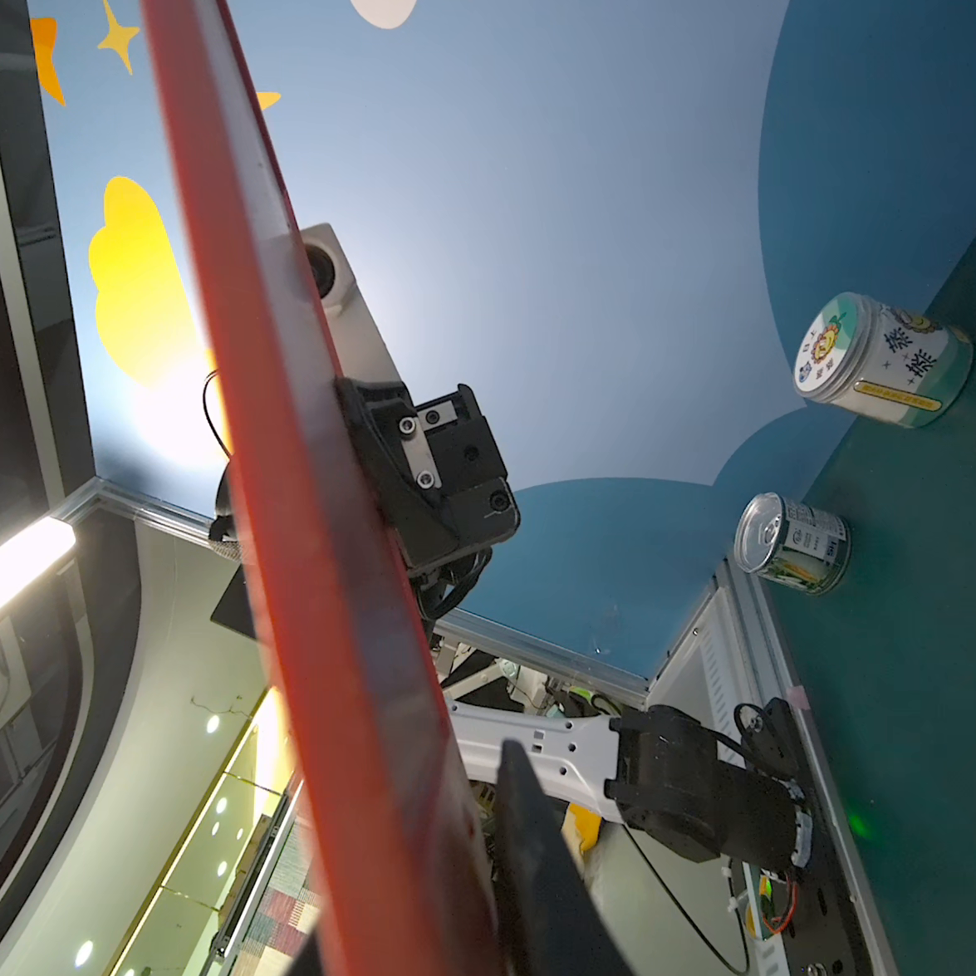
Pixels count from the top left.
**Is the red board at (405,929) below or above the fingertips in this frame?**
below

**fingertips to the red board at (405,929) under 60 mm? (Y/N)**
Y

